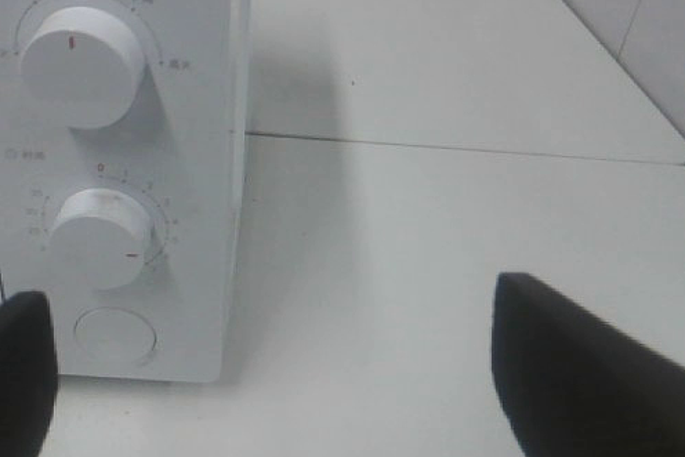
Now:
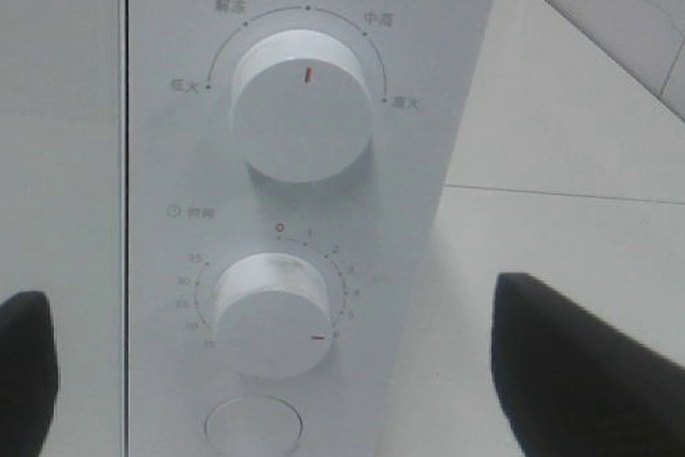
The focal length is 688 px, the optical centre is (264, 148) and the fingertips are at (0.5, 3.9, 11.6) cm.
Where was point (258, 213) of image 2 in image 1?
[80, 155]
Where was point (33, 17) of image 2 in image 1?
out of view
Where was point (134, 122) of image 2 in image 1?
out of view
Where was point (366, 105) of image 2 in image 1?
[125, 66]
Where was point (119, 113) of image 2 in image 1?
out of view
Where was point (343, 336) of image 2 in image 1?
[172, 257]
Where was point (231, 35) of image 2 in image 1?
[25, 11]
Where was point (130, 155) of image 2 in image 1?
out of view
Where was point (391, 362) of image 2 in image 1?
[218, 280]
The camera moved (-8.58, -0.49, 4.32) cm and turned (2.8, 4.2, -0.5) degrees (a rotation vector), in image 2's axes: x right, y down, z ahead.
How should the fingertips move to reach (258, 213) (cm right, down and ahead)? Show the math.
In image 1: (80, 155)
Lens distortion: small
With the camera's turn undone = (80, 155) rotated by (-2.8, -4.2, 0.5) degrees = (24, 187)
Shift in x = 24 - 258 = -234 px
Pixels from centre = 24 - 264 = -240 px
Depth = (focal length · move right - pixels from centre · move ahead) / shift = (688 · (-8.58) - (-240) · 4.32) / (-234) = (-5903.04 - (-1036.8)) / (-234) = -4866.24 / (-234) = 20.8 cm
Right of the camera = (x - centre x) · depth / focal length = (258 - 264) · 20.8 / 688 = -0.2 cm
Down from the camera = (y - centre y) · depth / focal length = (213 - 148) · 20.8 / 688 = 2.0 cm
Offset = (right, down, depth) - fingertips = (-0.2, 2.0, 20.8) - (0.5, 3.9, 11.6) = (-0.7, -1.9, 9.2) cm
Would the fingertips close on that exact spot? no
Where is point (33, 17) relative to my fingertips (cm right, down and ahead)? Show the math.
In image 1: out of view, so can't triangulate
Depth ≈ 17.8 cm
Right of the camera = (x - centre x) · depth / focal length = (33 - 264) · 17.8 / 688 = -6.0 cm
Down from the camera = (y - centre y) · depth / focal length = (17 - 148) · 17.8 / 688 = -3.4 cm
Offset = (right, down, depth) - fingertips = (-6.0, -3.4, 17.8) - (0.5, 3.9, 11.6) = (-6.5, -7.3, 6.2) cm
Would the fingertips close on that exact spot? no
